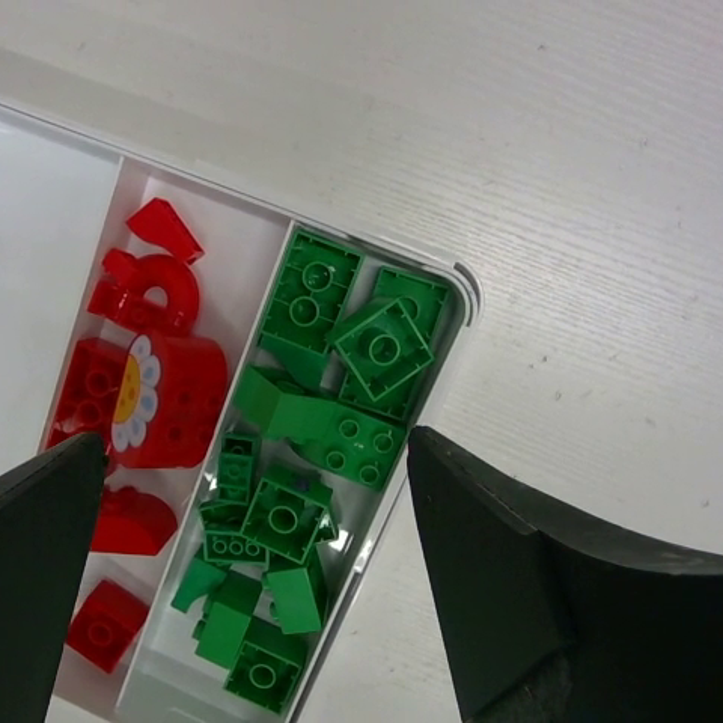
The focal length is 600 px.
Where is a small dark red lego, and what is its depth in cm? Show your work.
Location: (110, 618)
Edge pixels: (84, 658), (128, 593)
Size in the image = √((128 - 84)² + (658 - 593)²) = 78 px
Actual size ≈ 3.9 cm
Distance = focal length × actual size / size in the image = 600 × 3.9 / 78 = 30.0 cm
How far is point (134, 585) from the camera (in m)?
0.323
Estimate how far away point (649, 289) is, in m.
0.267
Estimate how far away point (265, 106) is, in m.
0.281
